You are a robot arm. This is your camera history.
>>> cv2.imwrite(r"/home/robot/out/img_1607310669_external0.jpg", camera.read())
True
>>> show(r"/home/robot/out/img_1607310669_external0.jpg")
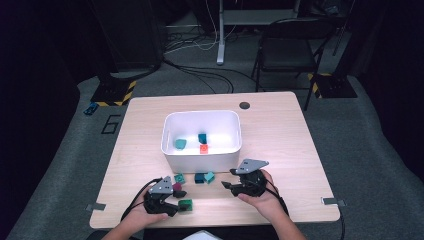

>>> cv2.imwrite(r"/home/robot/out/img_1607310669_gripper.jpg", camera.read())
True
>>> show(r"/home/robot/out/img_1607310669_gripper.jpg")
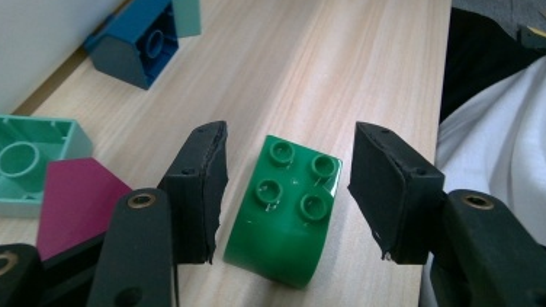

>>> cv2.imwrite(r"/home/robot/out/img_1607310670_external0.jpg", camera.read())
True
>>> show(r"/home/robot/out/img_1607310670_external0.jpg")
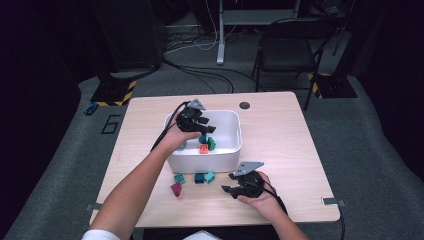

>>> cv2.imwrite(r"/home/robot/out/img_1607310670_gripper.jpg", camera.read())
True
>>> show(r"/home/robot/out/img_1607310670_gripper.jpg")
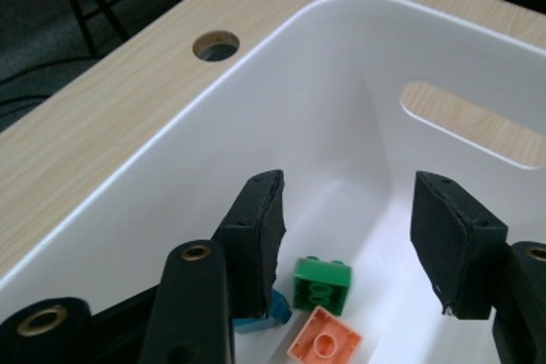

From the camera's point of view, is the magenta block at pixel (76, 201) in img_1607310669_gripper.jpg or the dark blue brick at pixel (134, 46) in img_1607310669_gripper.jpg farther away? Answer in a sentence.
Of the dark blue brick at pixel (134, 46) in img_1607310669_gripper.jpg and the magenta block at pixel (76, 201) in img_1607310669_gripper.jpg, the one with the larger depth is the dark blue brick.
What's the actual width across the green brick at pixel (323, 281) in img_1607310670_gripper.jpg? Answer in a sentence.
The green brick at pixel (323, 281) in img_1607310670_gripper.jpg is roughly 0.032 m across.
